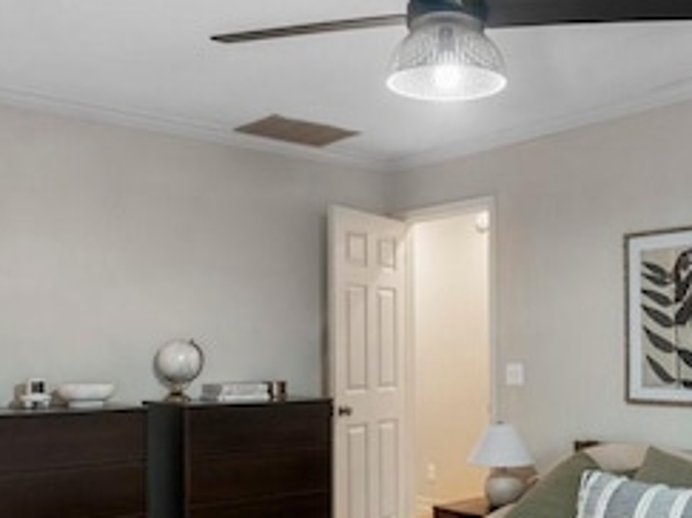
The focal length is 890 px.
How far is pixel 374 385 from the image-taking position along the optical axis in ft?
17.5

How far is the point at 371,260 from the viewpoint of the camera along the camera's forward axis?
5.38 m

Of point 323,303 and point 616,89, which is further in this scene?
point 323,303

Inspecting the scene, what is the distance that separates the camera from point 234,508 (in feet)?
14.5

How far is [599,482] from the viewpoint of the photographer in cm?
310

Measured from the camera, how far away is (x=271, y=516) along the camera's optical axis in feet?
14.9

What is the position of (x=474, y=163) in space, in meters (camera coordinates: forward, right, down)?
(5.15, 0.76, -0.54)

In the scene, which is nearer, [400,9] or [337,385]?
[400,9]

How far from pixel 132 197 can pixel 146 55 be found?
3.61ft

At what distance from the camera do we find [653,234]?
4078 millimetres

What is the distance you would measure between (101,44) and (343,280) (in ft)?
6.51

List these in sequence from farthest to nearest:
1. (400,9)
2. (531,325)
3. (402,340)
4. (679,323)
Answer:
(402,340)
(531,325)
(679,323)
(400,9)

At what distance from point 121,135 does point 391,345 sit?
6.46 ft

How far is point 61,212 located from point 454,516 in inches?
96.2

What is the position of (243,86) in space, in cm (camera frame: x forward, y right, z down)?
(425, -45, -77)

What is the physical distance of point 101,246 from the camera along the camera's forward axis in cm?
466

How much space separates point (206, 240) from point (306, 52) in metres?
1.59

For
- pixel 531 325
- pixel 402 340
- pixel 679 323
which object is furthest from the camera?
pixel 402 340

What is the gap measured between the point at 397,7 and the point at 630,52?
3.41 ft

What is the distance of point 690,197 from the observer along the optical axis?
3958 mm

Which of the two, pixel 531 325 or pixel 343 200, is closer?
pixel 531 325

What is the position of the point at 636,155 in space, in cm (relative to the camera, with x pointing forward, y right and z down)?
(422, 141, -50)

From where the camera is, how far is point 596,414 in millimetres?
4265
